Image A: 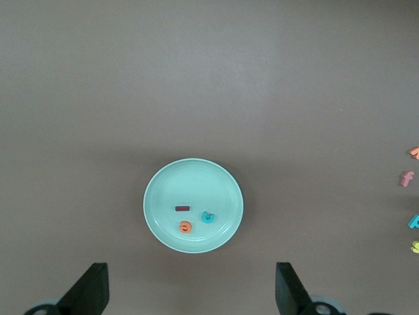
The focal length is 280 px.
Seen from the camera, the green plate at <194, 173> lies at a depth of 56.7 cm.
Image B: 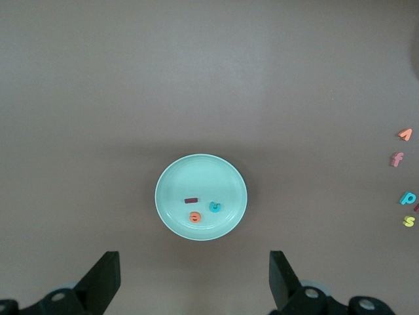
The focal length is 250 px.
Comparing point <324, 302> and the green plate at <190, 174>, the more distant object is the green plate at <190, 174>.
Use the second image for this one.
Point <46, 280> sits 61.3 cm from the camera.
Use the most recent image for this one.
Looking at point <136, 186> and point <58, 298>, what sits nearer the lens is point <58, 298>.
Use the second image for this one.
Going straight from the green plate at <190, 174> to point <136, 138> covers 13.8 cm.
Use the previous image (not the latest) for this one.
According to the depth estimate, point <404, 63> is 53.4 cm from the camera.
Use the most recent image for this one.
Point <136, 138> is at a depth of 53.8 cm.
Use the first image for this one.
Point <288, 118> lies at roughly 55.4 cm from the camera.
